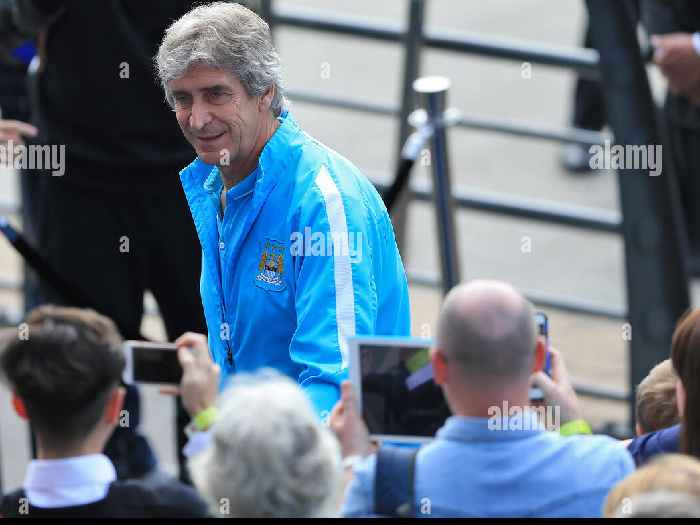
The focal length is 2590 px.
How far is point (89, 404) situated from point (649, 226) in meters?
3.70

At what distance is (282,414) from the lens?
4463mm

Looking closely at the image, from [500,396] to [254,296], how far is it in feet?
4.05

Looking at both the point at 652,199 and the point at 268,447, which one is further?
the point at 652,199

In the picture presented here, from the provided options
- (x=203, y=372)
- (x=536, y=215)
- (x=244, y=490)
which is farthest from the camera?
(x=536, y=215)

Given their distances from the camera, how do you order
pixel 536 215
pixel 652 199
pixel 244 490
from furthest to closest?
pixel 536 215 > pixel 652 199 > pixel 244 490

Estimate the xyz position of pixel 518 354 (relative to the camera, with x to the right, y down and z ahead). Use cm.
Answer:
(31, 17, 471)

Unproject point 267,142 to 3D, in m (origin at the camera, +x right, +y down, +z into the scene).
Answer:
(-0.19, -0.28, 5.94)

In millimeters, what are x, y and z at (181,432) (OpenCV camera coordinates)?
(-582, 585, 8937)

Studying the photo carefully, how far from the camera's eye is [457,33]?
1085 centimetres

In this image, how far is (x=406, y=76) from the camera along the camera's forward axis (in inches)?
420

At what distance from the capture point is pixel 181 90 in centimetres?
589

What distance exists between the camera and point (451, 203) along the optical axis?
9.40 meters

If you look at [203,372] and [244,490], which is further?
[203,372]

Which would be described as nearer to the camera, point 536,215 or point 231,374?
point 231,374

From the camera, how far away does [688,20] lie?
9.19m

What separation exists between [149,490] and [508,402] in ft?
2.85

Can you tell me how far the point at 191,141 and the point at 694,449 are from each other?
1514mm

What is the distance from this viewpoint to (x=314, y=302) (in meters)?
5.51

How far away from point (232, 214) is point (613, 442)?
1429 millimetres

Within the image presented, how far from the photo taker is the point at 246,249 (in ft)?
19.4

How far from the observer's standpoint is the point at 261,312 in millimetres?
5838

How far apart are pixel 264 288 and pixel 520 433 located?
1231mm
